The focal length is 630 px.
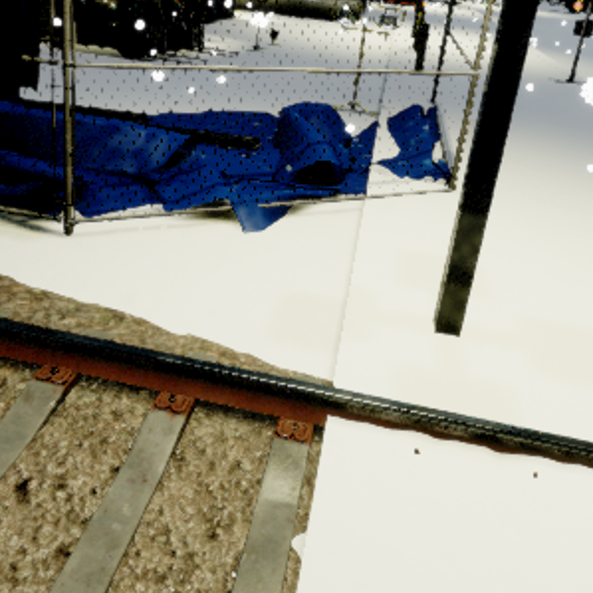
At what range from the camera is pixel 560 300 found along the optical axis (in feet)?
17.5

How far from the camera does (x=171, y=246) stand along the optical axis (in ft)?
18.6

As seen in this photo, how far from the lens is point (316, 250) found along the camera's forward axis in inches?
235

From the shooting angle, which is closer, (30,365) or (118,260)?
(30,365)

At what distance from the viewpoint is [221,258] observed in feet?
18.4

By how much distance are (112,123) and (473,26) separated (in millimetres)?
27432

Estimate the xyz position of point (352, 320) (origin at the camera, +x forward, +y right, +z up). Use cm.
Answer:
(467, 39, -14)

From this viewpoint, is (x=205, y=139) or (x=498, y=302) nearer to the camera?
(x=498, y=302)

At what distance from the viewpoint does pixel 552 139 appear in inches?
407

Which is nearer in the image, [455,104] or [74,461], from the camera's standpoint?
[74,461]

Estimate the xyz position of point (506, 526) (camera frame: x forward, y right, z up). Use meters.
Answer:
(3.26, 0.99, -1.04)

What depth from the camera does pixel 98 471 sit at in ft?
11.1

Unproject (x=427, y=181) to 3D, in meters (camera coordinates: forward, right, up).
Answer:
(7.68, 1.60, 1.44)

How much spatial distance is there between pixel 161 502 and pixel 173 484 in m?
0.12

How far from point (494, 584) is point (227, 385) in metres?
1.65

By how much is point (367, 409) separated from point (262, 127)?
657 centimetres

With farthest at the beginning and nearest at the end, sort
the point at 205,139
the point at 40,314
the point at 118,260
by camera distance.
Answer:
the point at 205,139
the point at 118,260
the point at 40,314

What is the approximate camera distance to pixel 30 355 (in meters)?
3.88

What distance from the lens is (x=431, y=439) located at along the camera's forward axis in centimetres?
372

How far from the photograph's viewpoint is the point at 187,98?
10730 mm

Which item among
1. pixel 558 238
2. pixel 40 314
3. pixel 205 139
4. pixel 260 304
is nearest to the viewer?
pixel 40 314

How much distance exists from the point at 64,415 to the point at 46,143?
423 centimetres

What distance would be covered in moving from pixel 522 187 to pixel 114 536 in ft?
21.5
